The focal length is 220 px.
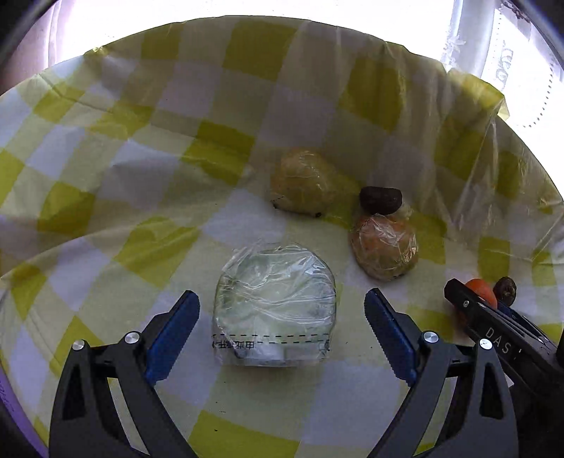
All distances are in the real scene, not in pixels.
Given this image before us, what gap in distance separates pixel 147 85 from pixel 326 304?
259mm

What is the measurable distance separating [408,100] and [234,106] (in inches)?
6.27

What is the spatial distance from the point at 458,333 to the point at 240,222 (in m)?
0.22

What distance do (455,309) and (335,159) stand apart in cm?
18.6

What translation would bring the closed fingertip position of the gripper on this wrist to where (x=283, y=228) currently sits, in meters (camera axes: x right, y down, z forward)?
(0.000, -0.039, 0.050)

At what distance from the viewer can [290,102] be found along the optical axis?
16.6 centimetres

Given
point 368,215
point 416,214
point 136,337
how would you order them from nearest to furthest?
point 136,337 < point 368,215 < point 416,214

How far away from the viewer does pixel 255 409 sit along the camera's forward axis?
3.56 inches

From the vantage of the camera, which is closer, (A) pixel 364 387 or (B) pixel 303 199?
(A) pixel 364 387

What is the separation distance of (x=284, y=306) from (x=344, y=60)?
0.622 ft

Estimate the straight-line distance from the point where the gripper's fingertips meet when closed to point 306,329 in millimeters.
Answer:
44

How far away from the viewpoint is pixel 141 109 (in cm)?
16.2

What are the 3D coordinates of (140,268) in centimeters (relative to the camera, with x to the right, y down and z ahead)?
(-10.5, 2.5, 13.3)

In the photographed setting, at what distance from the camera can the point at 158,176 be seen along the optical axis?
0.524 ft

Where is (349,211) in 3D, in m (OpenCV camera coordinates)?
(0.063, -0.022, 0.199)

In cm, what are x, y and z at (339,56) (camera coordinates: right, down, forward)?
(4.7, -14.8, 13.2)

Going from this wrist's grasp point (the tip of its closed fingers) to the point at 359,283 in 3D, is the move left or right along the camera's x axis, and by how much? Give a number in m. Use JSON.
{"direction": "right", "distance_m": 0.058}

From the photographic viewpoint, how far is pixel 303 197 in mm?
179

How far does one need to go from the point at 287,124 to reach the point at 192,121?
0.09m

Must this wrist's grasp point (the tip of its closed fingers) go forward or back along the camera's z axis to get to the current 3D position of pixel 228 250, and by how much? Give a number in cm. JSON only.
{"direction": "forward", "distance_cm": 2.7}

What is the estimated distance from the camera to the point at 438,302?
152 millimetres

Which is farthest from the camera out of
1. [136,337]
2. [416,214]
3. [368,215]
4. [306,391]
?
[416,214]

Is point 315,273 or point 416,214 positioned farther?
point 416,214

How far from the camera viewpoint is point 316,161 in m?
0.18

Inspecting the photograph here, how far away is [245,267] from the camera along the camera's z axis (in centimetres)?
11.3

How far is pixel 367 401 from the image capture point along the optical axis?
9.8 cm
